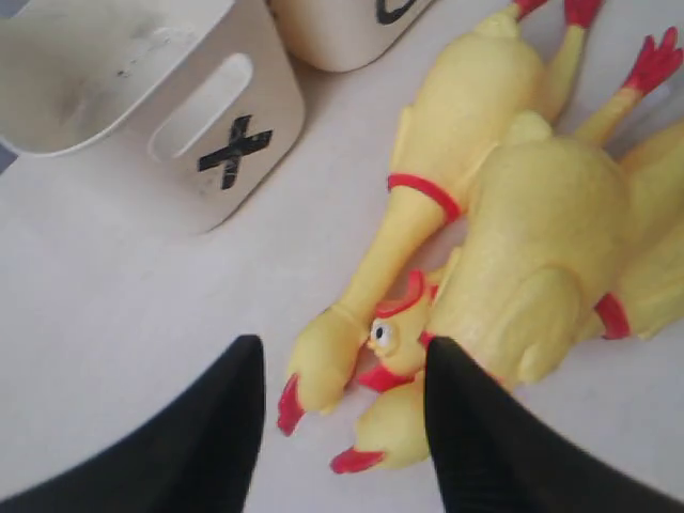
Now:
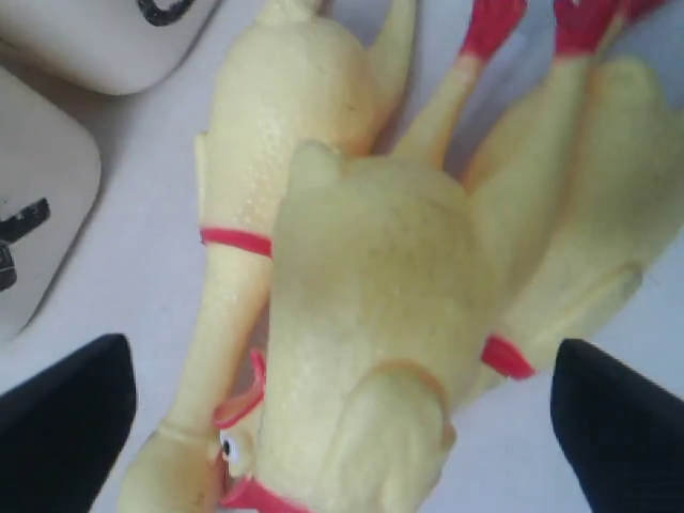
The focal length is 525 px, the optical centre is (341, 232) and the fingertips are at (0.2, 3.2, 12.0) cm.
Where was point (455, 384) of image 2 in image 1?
[591, 293]
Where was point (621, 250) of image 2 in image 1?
out of view
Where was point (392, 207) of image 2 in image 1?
[585, 162]
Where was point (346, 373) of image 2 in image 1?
[525, 265]
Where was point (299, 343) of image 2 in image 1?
[493, 241]
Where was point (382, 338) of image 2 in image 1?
[555, 246]
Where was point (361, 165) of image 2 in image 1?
[562, 134]
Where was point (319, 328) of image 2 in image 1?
[512, 232]
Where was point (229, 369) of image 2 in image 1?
[390, 280]
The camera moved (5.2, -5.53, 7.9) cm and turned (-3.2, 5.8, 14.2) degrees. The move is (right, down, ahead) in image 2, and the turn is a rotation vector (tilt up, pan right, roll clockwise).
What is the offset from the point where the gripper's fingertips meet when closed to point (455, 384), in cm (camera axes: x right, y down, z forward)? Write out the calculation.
In image 1: (591, 293)
Lens distortion: small
Corrected for the turn = (591, 293) rotated by (3.2, -5.8, -14.2) degrees = (532, 208)
Shift in y = 208 - 384 = -176 px
Pixels from centre = 208 - 232 = -24 px
Depth = (focal length × move down - pixels from centre × move ahead) / shift = (525 × (-5.53) - (-24) × 7.9) / (-176) = (-2903.25 - (-189.6)) / (-176) = -2713.65 / (-176) = 15.4 cm
Right of the camera = (x - centre x) × depth / focal length = (455 - 341) × 15.4 / 525 = 3.3 cm
Down from the camera = (y - centre y) × depth / focal length = (384 - 232) × 15.4 / 525 = 4.5 cm
From the fingertips = (right, down, depth) - fingertips = (3.3, 4.5, 15.4) - (0.2, 3.2, 12.0) = (3.1, 1.3, 3.4) cm
Would the fingertips close on that exact spot? no
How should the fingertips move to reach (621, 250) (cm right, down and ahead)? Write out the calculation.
In image 1: out of view, so can't triangulate
Estimated depth ≈ 19.1 cm
Right of the camera = (x - centre x) × depth / focal length = (621 - 341) × 19.1 / 525 = 10.2 cm
Down from the camera = (y - centre y) × depth / focal length = (250 - 232) × 19.1 / 525 = 0.7 cm
From the fingertips = (right, down, depth) - fingertips = (10.2, 0.7, 19.1) - (0.2, 3.2, 12.0) = (10.0, -2.5, 7.1) cm
Would the fingertips close on that exact spot? no
